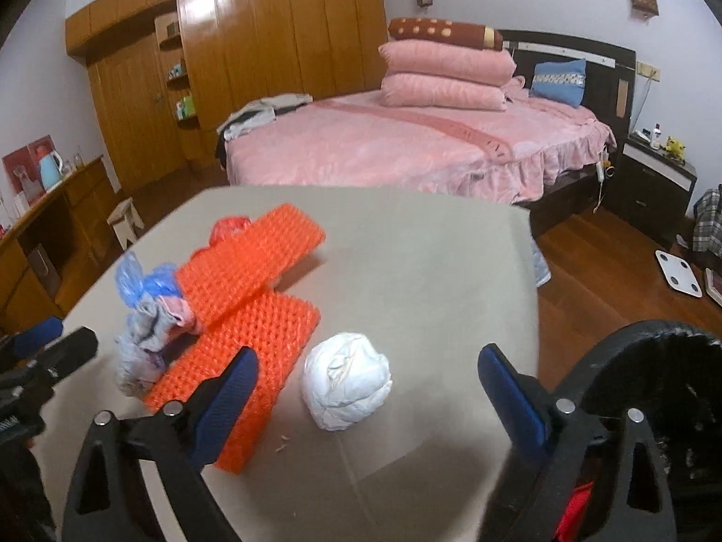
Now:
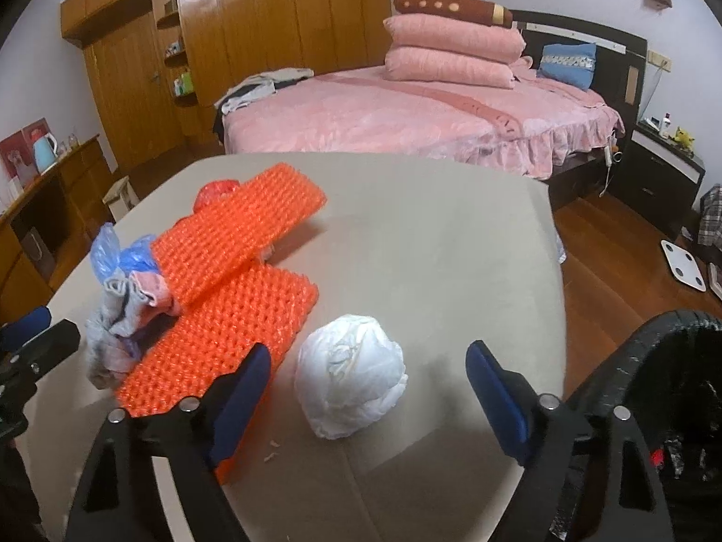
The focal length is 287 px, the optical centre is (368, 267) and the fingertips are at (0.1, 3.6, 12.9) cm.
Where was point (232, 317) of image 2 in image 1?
[248, 335]
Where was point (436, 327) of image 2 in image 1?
[420, 342]
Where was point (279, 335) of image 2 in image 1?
[288, 350]
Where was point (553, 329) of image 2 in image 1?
[524, 344]
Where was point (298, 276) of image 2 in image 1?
[303, 301]
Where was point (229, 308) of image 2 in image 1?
[245, 328]
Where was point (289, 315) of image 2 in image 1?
[296, 334]
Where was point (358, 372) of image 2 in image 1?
[351, 376]
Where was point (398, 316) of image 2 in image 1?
[388, 333]
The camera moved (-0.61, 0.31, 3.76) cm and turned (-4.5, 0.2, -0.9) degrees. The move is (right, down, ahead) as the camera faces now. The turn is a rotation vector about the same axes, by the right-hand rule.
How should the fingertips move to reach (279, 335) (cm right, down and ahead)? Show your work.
Same point in image 1: (288, 350)
Lens distortion: too large to triangulate
Depth by eye ~ 15.6 cm
Right of the camera ~ -5.1 cm
Down from the camera ~ 3.9 cm
Offset = (right, down, depth) - fingertips = (-5.1, 3.9, 15.6) - (0.1, 3.6, 12.9) = (-5.2, 0.3, 2.7) cm
Is that point where the fingertips would close? no
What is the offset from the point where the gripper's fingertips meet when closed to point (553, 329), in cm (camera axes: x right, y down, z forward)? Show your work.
Same point in image 1: (524, 344)
Lens distortion: too large to triangulate
Depth by eye ~ 15.6 cm
Right of the camera ~ 12.1 cm
Down from the camera ~ 4.0 cm
Offset = (right, down, depth) - fingertips = (12.1, 4.0, 15.6) - (0.1, 3.6, 12.9) = (12.0, 0.4, 2.7) cm
Is that point where the fingertips would close? no
